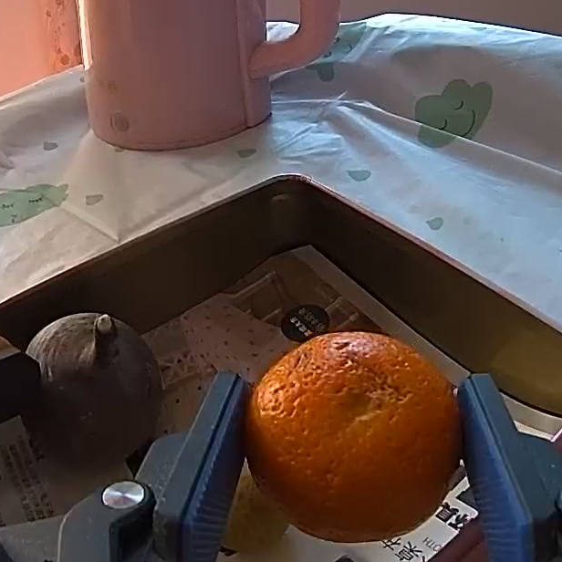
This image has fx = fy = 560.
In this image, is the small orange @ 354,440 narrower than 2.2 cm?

No

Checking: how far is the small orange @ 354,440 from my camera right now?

9.7 cm

